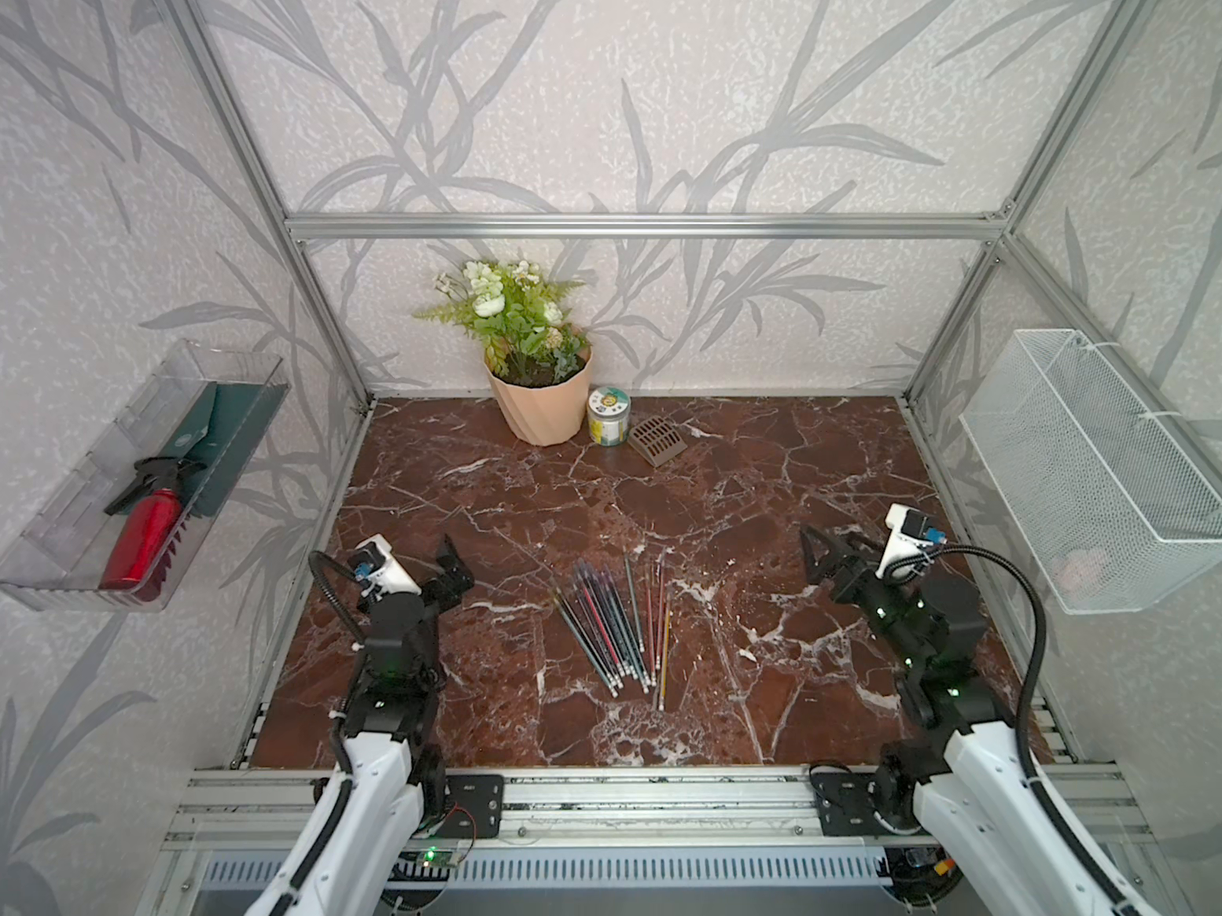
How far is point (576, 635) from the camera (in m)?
0.898
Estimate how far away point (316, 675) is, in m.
0.862
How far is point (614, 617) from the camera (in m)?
0.914
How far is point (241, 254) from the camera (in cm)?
88.6
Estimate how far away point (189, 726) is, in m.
0.781
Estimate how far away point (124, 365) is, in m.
0.683
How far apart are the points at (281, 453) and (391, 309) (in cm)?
32.9
